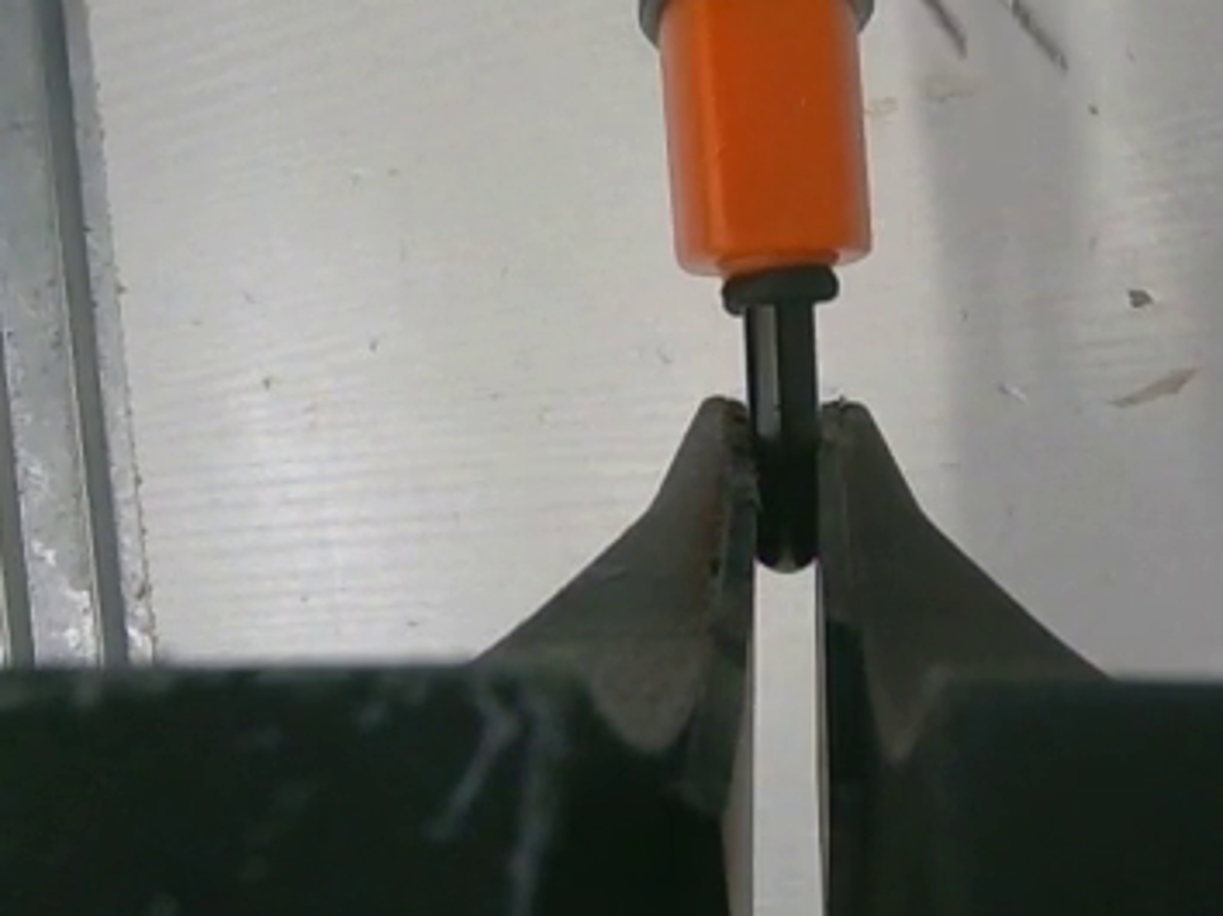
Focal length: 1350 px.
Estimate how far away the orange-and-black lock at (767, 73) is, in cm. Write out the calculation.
Physical size ≈ 1.8 cm
Endpoints: (665, 80), (858, 68)
Size in pixels = √((858 − 665)² + (80 − 68)²) = 193 px
Distance = focal length × physical size / size in pixels = 1350 × 1.8 / 193 = 12.6 cm
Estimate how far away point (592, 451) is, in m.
0.276
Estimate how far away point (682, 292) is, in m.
0.270
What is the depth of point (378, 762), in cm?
3.3
